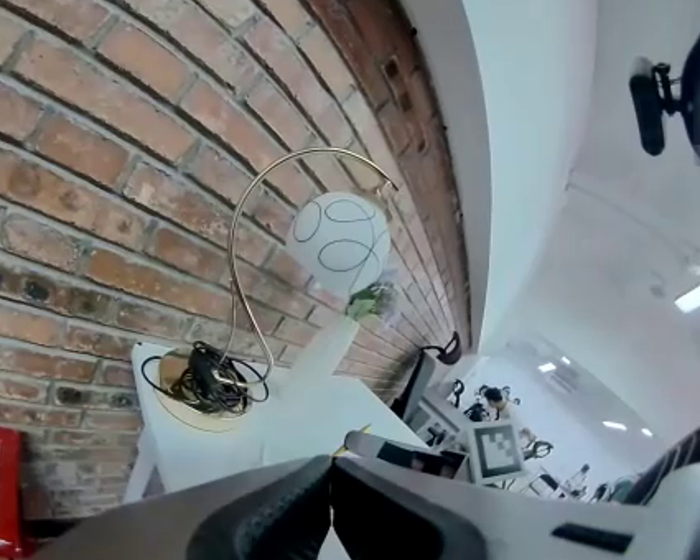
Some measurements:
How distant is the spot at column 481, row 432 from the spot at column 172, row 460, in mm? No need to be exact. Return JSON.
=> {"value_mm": 333}
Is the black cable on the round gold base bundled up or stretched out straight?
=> The black cable is bundled up in a tangled heap.
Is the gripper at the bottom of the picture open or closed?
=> Closed, or very nearly so.
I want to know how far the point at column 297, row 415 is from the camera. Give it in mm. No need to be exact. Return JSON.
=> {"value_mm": 428}
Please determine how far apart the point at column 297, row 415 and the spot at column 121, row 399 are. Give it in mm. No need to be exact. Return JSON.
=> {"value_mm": 337}
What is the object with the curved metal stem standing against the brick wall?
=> It is a lamp with a round white shade hanging from a curved gold-coloured stem.
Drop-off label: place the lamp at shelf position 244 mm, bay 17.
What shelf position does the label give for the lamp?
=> The label gives a shelf position of 244 mm.
